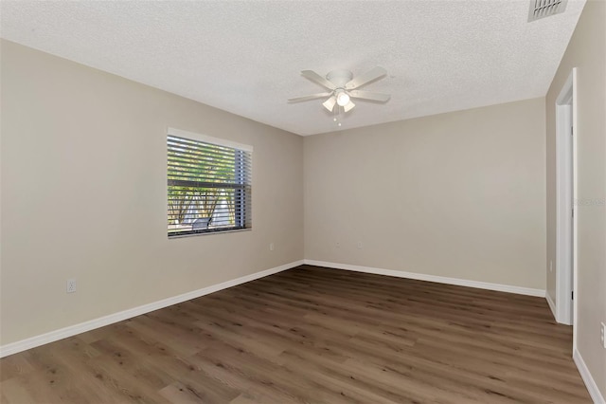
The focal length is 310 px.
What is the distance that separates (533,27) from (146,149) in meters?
3.78

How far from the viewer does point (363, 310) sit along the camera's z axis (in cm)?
352

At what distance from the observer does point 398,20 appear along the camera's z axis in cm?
229

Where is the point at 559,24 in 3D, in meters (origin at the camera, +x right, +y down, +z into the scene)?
(1.91, -1.32, 2.33)

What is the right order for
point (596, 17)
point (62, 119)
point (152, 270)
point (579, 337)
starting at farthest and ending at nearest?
1. point (152, 270)
2. point (62, 119)
3. point (579, 337)
4. point (596, 17)

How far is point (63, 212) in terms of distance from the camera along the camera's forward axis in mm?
2879

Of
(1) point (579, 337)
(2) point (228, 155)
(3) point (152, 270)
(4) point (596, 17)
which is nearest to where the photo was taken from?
(4) point (596, 17)

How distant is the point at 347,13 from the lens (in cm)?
220

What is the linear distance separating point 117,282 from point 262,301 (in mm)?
1609

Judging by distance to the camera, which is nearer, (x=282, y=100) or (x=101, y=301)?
(x=101, y=301)

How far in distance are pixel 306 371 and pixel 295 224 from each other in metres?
3.79

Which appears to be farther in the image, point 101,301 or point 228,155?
point 228,155

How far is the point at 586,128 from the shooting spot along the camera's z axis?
211 centimetres

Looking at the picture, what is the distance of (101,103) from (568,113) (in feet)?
15.3

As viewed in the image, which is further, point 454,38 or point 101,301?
point 101,301

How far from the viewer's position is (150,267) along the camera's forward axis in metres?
3.57

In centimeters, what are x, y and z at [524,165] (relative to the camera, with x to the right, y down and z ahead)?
(290, -48, 411)

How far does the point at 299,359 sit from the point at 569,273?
2767 millimetres

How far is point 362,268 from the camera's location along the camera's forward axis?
546cm

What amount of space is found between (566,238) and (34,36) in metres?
5.06

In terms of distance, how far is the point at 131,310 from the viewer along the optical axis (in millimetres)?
3363

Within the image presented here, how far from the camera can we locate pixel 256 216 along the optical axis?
504 centimetres

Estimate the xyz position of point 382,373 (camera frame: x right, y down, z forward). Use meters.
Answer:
(0.56, 1.21, 2.22)
